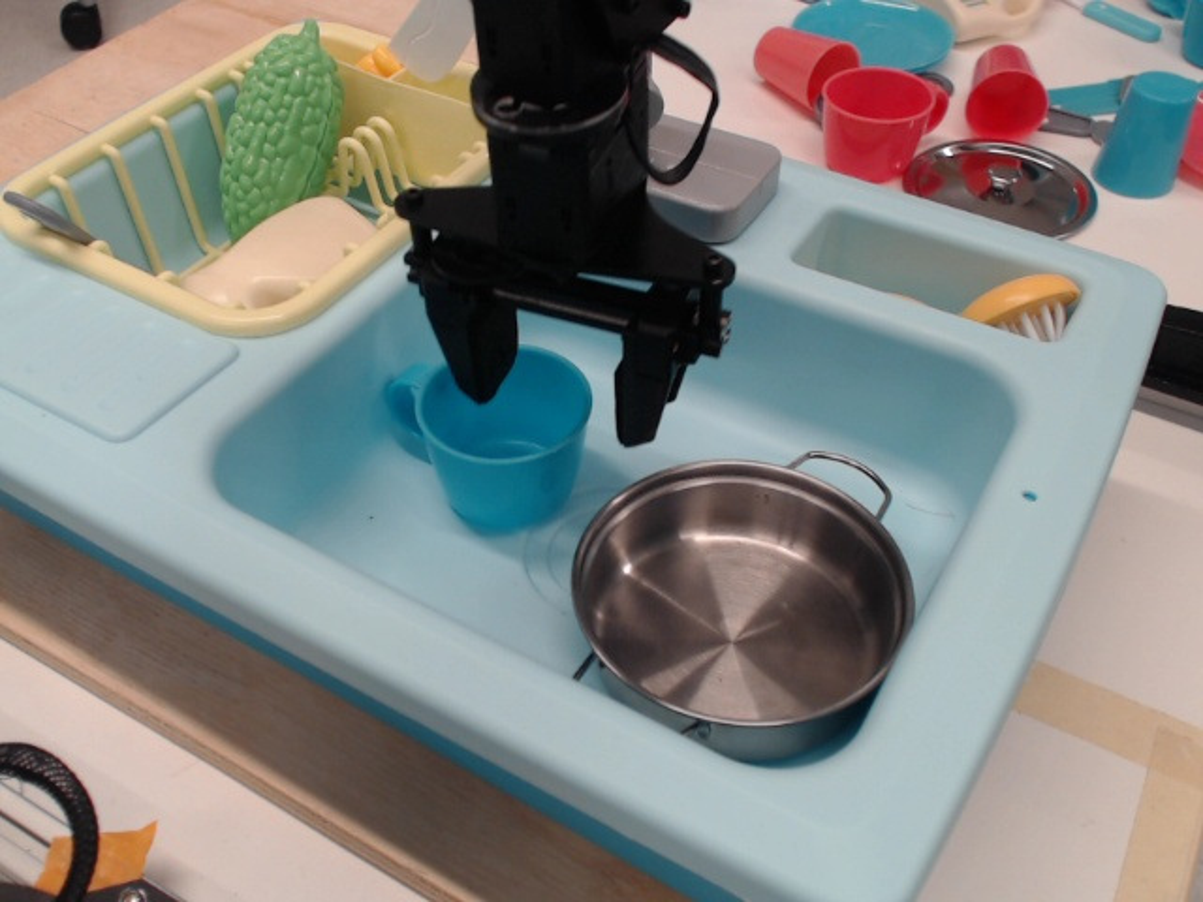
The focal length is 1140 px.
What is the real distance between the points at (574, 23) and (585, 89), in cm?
1.8
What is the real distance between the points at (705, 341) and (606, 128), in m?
0.065
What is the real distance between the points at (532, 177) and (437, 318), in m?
0.065
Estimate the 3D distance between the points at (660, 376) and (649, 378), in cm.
0.4
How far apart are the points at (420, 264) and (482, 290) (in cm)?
2.1
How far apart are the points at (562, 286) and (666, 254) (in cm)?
3.6
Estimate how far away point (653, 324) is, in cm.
31.5
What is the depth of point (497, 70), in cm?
28.0
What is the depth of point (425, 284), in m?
0.336
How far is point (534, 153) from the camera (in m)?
0.291
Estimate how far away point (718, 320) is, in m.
0.320
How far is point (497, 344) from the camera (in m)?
0.367
